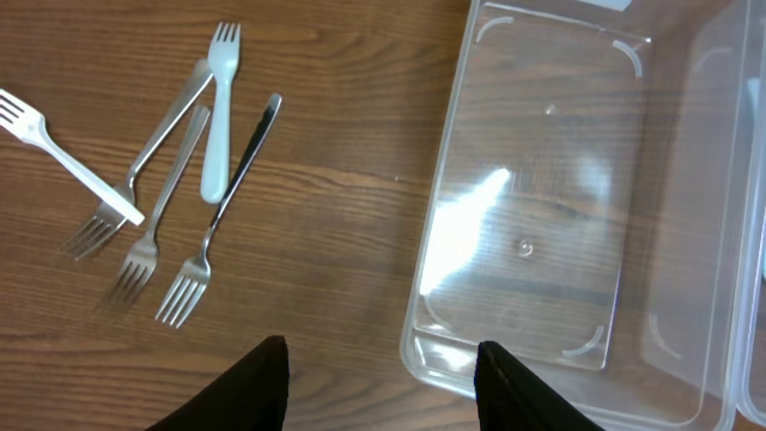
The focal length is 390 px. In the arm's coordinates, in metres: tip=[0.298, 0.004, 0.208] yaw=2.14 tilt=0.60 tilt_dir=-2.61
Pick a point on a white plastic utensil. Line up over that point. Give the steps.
White plastic utensil: pixel (224, 43)
Going straight down, the gripper lands at: (376, 297)
Error right in the picture ~ -0.130 m
Error up in the picture ~ 0.210 m
Picture right, in the arm's axes = (cos(yaw), sin(yaw)) = (cos(2.14), sin(2.14)) = (-0.539, 0.842)
Picture up, in the arm's axes = (-sin(yaw), cos(yaw)) = (-0.842, -0.539)
Move = error right * picture right + error up * picture up = -0.130 * (-0.539, 0.842) + 0.210 * (-0.842, -0.539) = (-0.107, -0.223) m
New position = tip + move = (0.298, 0.004) + (-0.107, -0.223) = (0.191, -0.219) m
Length of the move = sqrt((-0.107)**2 + (-0.223)**2) = 0.247 m
Lined up before moving (within 0.02 m)? 0.247 >= 0.02, so no
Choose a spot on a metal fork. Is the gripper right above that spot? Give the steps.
Metal fork: pixel (139, 265)
Going straight down, the gripper lands at: (376, 297)
Error right in the picture ~ -0.190 m
Error up in the picture ~ 0.024 m
Picture right, in the arm's axes = (cos(yaw), sin(yaw)) = (cos(2.14), sin(2.14)) = (-0.539, 0.842)
Picture up, in the arm's axes = (-sin(yaw), cos(yaw)) = (-0.842, -0.539)
Move = error right * picture right + error up * picture up = -0.190 * (-0.539, 0.842) + 0.024 * (-0.842, -0.539) = (0.082, -0.173) m
New position = tip + move = (0.298, 0.004) + (0.082, -0.173) = (0.380, -0.169) m
Length of the move = sqrt(0.082**2 + (-0.173)**2) = 0.191 m
Lined up (within 0.02 m)? 0.191 >= 0.02, so no
